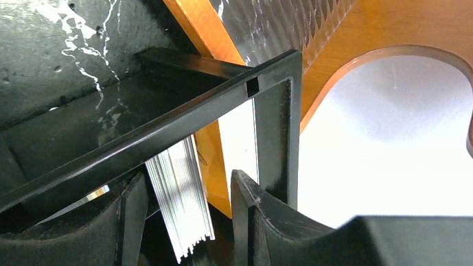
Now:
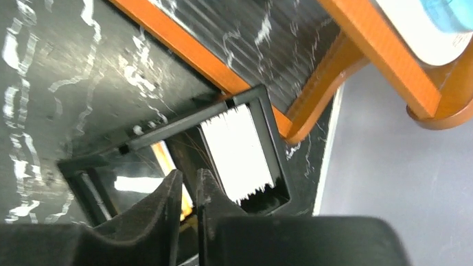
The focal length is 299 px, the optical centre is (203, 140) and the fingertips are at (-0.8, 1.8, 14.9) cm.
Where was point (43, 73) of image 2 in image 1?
out of view
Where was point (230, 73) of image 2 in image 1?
[218, 24]
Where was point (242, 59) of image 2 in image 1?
[236, 8]
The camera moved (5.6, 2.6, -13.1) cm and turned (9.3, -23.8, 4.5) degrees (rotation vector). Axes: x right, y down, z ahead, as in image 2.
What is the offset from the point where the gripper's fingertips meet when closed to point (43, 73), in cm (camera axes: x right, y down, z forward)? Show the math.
Same point in image 1: out of view, so can't triangulate
Depth ≈ 25.8 cm
Right of the camera ≈ -14.0 cm
Down from the camera ≈ -5.8 cm
Offset = (right, down, depth) - fingertips = (-14.0, -5.8, 25.8) - (-0.8, 1.8, 14.9) = (-13.2, -7.6, 10.9) cm
Between the fingers? no
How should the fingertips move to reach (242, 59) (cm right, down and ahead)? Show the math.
Same point in image 1: (236, 8)
Lens distortion: small
Without the rotation = (236, 8) rotated by (-9.3, 23.8, -4.5) degrees = (360, 42)
Parallax in x = 360 - 242 = 118 px
Pixels from centre = 360 - 203 = 157 px
Depth = (focal length * move right - pixels from centre * move ahead) / parallax = (299 * 5.6 - 157 * (-13.1)) / 118 = (1674.4 - (-2056.7)) / 118 = 3731.1 / 118 = 31.6 cm
Right of the camera = (x - centre x) * depth / focal length = (242 - 203) * 31.6 / 299 = 4.1 cm
Down from the camera = (y - centre y) * depth / focal length = (59 - 140) * 31.6 / 299 = -8.6 cm
Offset = (right, down, depth) - fingertips = (4.1, -8.6, 31.6) - (-0.8, 1.8, 14.9) = (4.9, -10.4, 16.7) cm
Between the fingers? no
